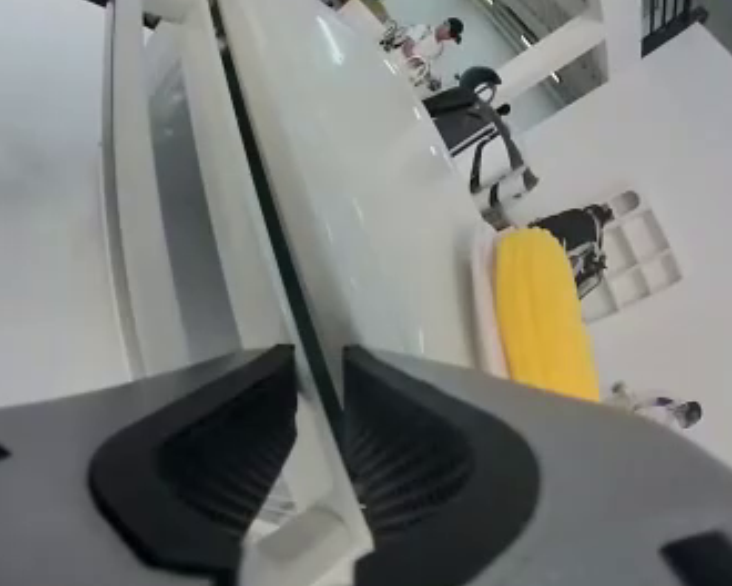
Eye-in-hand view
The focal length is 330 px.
The estimated depth of point x=626, y=207 from the camera is 2.8 metres.
Comparing how far point x=43, y=107 and point x=533, y=58 are from the camera, the farther is point x=533, y=58.
Point x=475, y=138 has a depth from the camera of 2.5 metres.
Of point x=582, y=183 and point x=535, y=358, nearest the camera position is point x=535, y=358.
The distance from the camera to point x=551, y=205 is 3.2 metres.
The direct distance between point x=582, y=183 and point x=535, y=358 works out to 3.7 metres.
